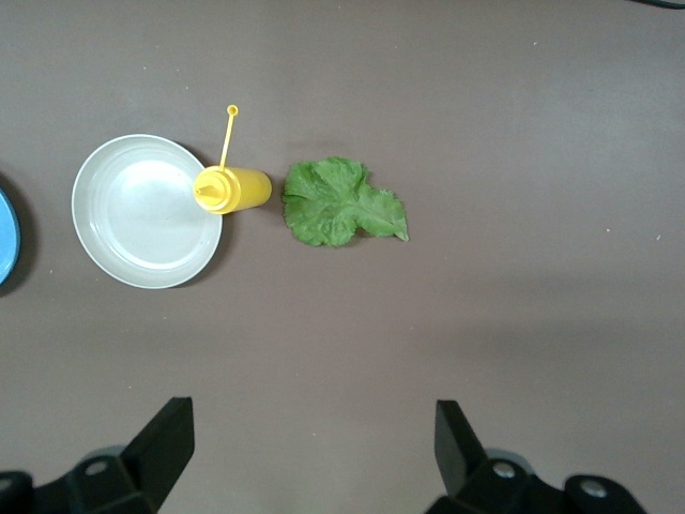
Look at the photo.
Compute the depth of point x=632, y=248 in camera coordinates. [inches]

about 20.6 in

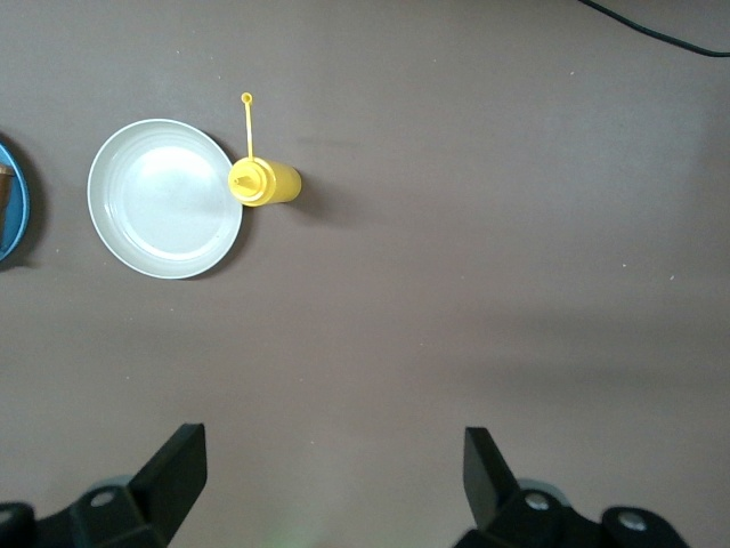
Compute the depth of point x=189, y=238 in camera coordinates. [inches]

about 22.5 in

